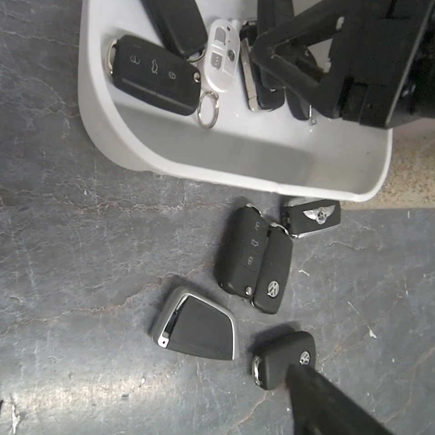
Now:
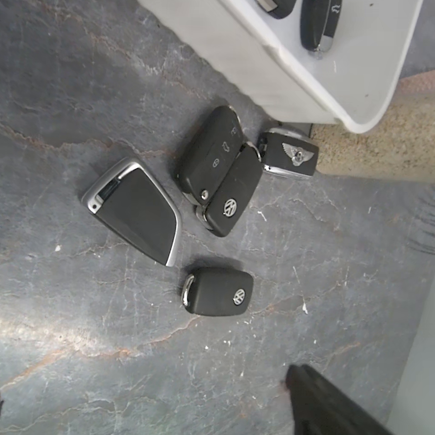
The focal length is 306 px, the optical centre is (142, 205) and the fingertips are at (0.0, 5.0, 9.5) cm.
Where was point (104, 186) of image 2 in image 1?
[167, 323]
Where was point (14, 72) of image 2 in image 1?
[80, 267]
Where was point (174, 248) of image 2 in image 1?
[235, 343]
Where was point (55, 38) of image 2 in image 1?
[101, 227]
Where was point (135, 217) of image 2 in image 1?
[197, 335]
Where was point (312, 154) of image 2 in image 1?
[333, 206]
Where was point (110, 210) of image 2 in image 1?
[176, 338]
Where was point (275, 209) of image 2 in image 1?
[315, 261]
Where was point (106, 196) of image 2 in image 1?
[170, 329]
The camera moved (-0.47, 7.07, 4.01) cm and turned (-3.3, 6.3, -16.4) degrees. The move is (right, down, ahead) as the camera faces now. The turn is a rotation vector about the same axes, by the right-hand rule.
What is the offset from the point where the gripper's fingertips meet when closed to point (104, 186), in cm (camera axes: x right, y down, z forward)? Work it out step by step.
Match in image 1: (167, 323)
Lens distortion: small, but non-square pixels can throw off triangulation
Estimated depth ≈ 17.0 cm
Right of the camera = (x - centre x) · depth / focal length = (104 - 142) · 17.0 / 306 = -2.1 cm
Down from the camera = (y - centre y) · depth / focal length = (186 - 205) · 17.0 / 306 = -1.1 cm
From the fingertips = (right, down, depth) - fingertips = (-2.1, -1.1, 17.0) - (0.0, 5.0, 9.5) = (-2.1, -6.1, 7.5) cm
If I closed now, would that point be between the fingertips? no
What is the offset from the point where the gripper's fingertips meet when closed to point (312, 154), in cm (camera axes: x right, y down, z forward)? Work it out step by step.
Match in image 1: (333, 206)
Lens distortion: small
Corrected for the turn = (333, 206) rotated by (3.3, -6.3, 16.4) degrees = (284, 235)
Shift in y = 235 - 154 = 81 px
Pixels from centre = 235 - 205 = 30 px
Depth = (focal length · move down - pixels from centre · move ahead) / shift = (306 · 7.07 - 30 · 4.01) / 81 = (2163.42 - 120.3) / 81 = 2043.12 / 81 = 25.2 cm
Right of the camera ≈ 14.1 cm
Down from the camera ≈ -4.0 cm
From the fingertips = (right, down, depth) - fingertips = (14.1, -4.0, 25.2) - (0.0, 5.0, 9.5) = (14.1, -9.0, 15.7) cm
If I closed now, would that point be between the fingertips? no
